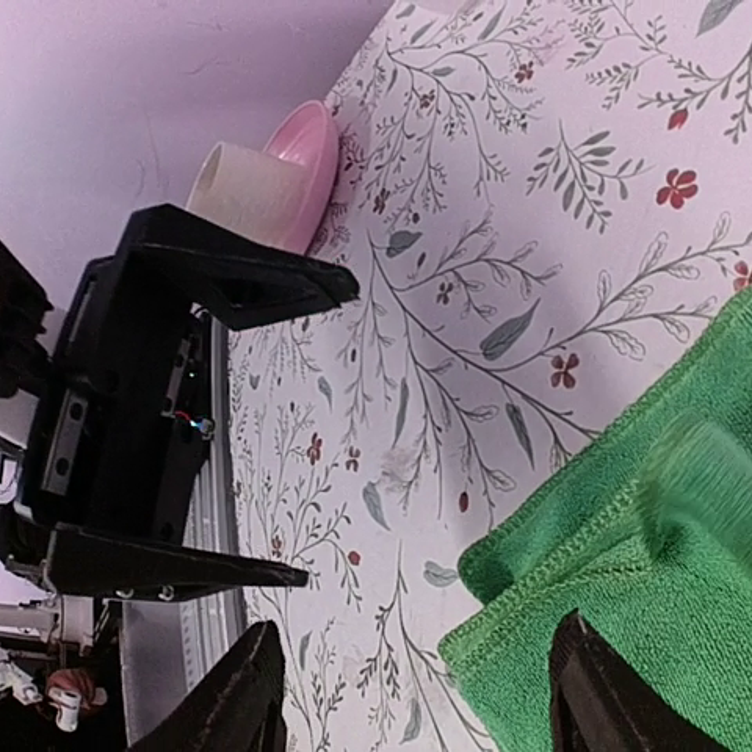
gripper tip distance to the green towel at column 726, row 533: 3 inches
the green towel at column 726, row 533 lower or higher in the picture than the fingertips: higher
